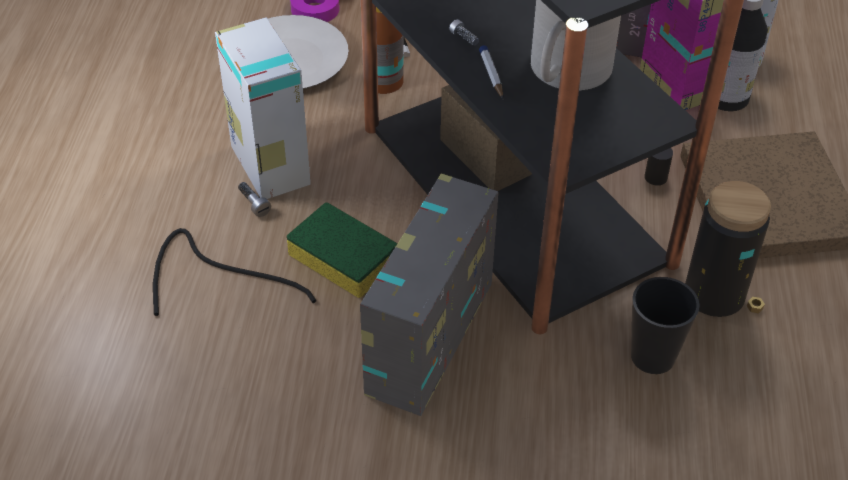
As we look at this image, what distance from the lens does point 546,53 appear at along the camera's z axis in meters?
1.245

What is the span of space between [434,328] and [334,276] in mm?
210

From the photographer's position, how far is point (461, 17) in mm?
1396

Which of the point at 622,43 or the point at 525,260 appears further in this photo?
the point at 622,43

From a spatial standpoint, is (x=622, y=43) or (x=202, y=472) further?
(x=622, y=43)

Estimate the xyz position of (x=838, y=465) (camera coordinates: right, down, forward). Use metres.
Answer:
(0.417, 0.227, 1.249)

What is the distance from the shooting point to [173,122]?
1.588 metres

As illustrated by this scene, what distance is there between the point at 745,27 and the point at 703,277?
0.365 m

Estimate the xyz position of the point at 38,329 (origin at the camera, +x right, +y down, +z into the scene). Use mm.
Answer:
(-421, 98, 1358)

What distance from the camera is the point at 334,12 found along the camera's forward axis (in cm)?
173.2

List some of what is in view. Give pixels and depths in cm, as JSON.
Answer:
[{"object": "sponge", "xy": [340, 248], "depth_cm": 139.9}]

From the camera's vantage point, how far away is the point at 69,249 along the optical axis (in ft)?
4.718

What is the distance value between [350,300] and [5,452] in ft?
1.295

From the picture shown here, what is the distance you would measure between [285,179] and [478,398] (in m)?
0.376

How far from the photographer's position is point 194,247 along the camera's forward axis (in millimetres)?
1434

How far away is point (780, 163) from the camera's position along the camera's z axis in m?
1.513

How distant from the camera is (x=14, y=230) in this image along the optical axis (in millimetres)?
1458

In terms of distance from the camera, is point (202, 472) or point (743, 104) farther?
point (743, 104)
